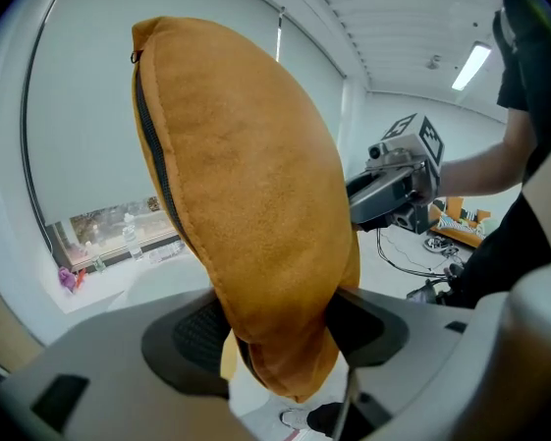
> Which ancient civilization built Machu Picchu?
The Inca
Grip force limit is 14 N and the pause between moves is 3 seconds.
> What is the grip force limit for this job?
14 N
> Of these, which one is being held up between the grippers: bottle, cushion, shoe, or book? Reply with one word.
Cushion
> Say which is nearer to the lens: the cushion at (251,199) or point (360,156).
The cushion at (251,199).
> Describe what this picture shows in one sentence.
A gripper holds a brown zippered cushion in a bright white room, while a person at the right holds another gripper device with square black-and-white markers on it.
